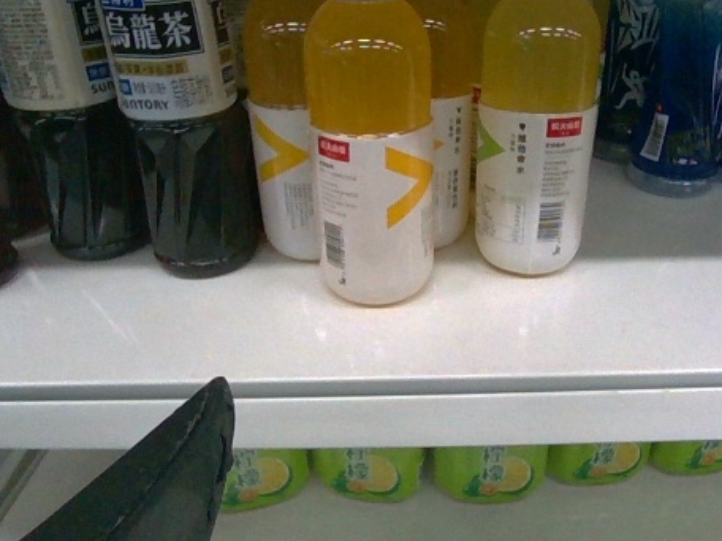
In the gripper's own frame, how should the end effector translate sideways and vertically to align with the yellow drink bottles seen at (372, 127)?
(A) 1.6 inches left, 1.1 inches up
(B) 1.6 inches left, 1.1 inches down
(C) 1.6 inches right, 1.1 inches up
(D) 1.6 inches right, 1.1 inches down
(B) 1.6 inches left, 1.1 inches down
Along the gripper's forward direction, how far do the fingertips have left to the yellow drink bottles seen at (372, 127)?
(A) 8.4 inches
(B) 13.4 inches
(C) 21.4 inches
(A) 8.4 inches
